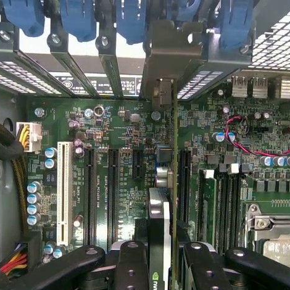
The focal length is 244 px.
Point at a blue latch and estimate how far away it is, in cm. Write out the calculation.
Pixel: (76, 18)
Opposite edges: (61, 22), (95, 19)
Size in pixels = √((95 − 61)² + (22 − 19)²) = 34 px
Physical size ≈ 1.3 cm
Depth = focal length × physical size / size in pixels = 244 × 1.3 / 34 = 9.3 cm
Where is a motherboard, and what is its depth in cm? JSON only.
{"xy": [118, 122], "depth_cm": 21.3}
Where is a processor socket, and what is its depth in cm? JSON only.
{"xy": [286, 247], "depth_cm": 22.0}
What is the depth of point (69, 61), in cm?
11.5
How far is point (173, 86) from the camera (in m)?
0.140
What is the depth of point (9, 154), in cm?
15.5
